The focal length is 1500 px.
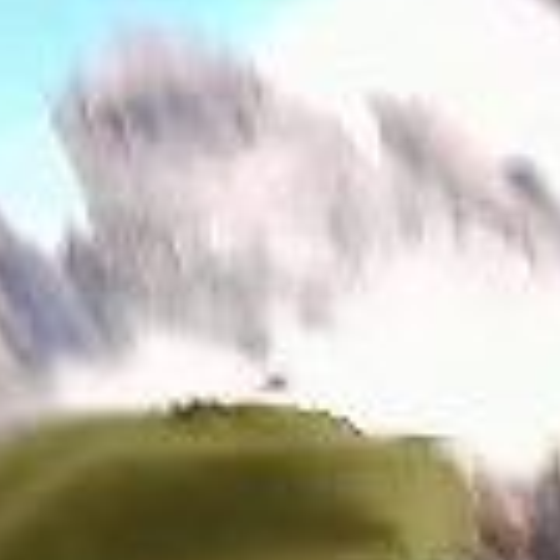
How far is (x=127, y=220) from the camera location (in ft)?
2.66

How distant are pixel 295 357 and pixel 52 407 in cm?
13.1

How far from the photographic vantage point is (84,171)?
824mm

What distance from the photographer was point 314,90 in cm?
90.3

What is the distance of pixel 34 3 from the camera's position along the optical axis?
2.911 feet

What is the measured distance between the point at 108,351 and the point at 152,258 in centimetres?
6.6

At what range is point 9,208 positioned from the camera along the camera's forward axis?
797 mm

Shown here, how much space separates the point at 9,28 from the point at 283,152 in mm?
168

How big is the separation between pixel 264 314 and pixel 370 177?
0.12m

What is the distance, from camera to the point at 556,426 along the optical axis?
31.57 inches

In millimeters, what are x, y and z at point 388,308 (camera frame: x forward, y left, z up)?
(820, -60, -15)

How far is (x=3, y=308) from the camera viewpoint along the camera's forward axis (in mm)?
760

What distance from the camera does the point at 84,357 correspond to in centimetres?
75.5

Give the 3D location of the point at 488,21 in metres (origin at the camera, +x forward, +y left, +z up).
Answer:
(0.980, -0.136, 0.168)

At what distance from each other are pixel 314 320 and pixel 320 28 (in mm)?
220

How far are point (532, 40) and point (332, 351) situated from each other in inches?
11.84

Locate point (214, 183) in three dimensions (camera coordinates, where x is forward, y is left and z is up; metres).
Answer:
(0.843, 0.036, 0.053)

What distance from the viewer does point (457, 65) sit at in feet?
3.11
